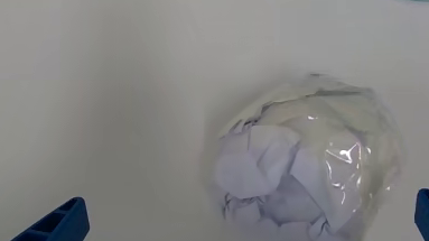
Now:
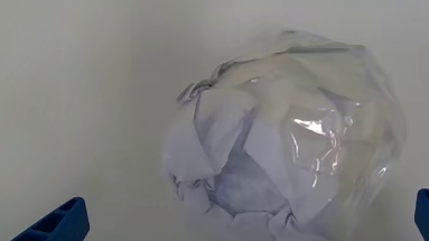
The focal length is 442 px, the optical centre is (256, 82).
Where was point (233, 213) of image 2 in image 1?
[279, 223]
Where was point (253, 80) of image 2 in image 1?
[293, 118]
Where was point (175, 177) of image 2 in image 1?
[227, 195]
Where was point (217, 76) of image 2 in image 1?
[261, 114]
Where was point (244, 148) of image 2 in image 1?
[291, 173]
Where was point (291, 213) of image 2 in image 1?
[326, 222]
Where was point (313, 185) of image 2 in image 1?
[342, 200]
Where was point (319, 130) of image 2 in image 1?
[347, 158]
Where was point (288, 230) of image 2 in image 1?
[323, 235]
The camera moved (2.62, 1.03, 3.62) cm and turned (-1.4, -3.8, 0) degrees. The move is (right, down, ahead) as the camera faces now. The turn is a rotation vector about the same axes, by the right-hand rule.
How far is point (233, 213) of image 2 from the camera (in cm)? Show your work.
Same point in image 1: (279, 223)
Lens distortion: small
Without the rotation = (279, 223) rotated by (1.4, 3.8, 0) degrees = (308, 212)
Shift in x = 308 - 233 = 75 px
Pixels from centre = 308 - 256 = 52 px
Depth = (focal length · move right - pixels from centre · move ahead) / shift = (442 · 2.62 - 52 · 3.62) / 75 = (1158.04 - 188.24) / 75 = 969.8 / 75 = 12.9 cm
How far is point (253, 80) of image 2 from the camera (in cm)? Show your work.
Same point in image 1: (293, 118)
Lens distortion: small
Without the rotation = (293, 118) rotated by (1.4, 3.8, 0) degrees = (323, 107)
Shift in x = 323 - 253 = 70 px
Pixels from centre = 323 - 256 = 67 px
Depth = (focal length · move right - pixels from centre · move ahead) / shift = (442 · 2.62 - 67 · 3.62) / 70 = (1158.04 - 242.54) / 70 = 915.5 / 70 = 13.1 cm
